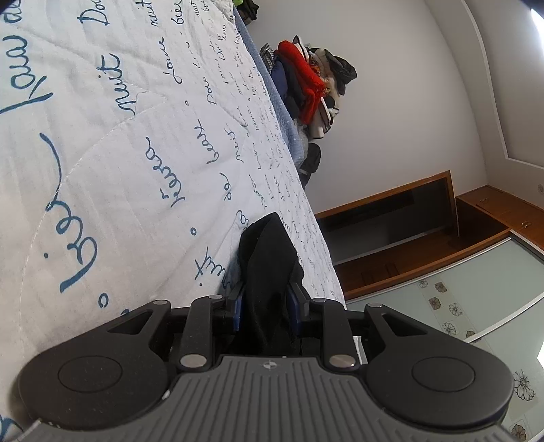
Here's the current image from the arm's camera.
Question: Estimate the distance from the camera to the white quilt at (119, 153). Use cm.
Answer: 9.8

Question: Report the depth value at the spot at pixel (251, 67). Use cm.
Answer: 55.7

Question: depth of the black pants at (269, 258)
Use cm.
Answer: 16.4

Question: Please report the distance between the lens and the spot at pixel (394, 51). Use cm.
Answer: 189.5

